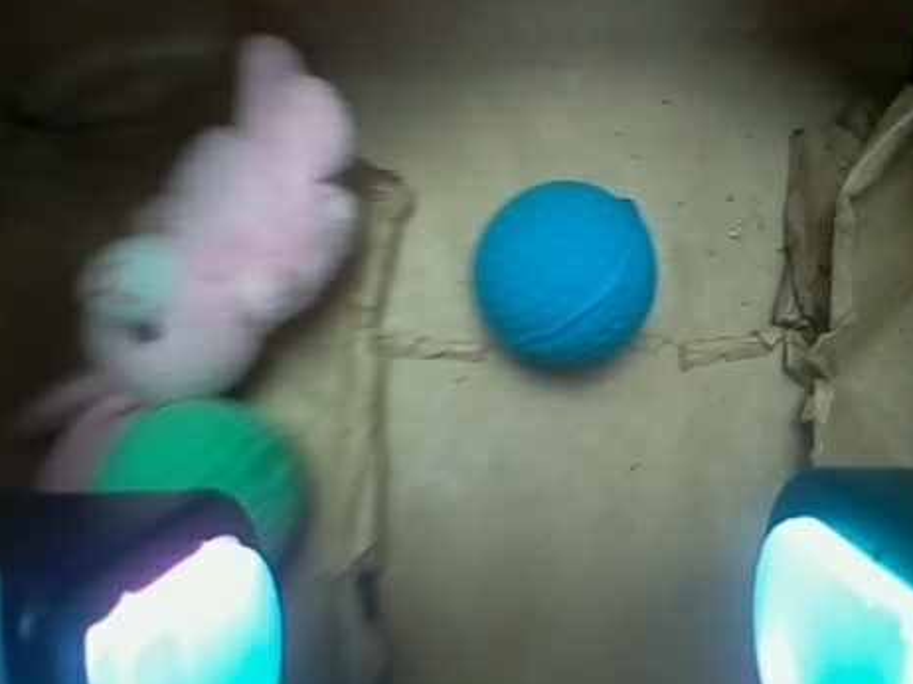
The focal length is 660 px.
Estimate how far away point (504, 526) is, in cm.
15.4
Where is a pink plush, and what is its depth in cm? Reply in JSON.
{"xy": [224, 257], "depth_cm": 13.2}
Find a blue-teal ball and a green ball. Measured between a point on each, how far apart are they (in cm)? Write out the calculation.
Blue-teal ball: at (566, 271), depth ≈ 12.9 cm
Green ball: at (204, 461), depth ≈ 12.3 cm
Gap in the image plane ≈ 7.8 cm
Depth gap = 12.9 - 12.3 = 0.6 cm
Straight-line distance = sqrt(gap in the image plane^2 + depth gap^2) = sqrt(7.8^2 + 0.6^2) = 7.8 cm
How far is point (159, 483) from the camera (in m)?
0.119
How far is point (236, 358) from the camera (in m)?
0.134
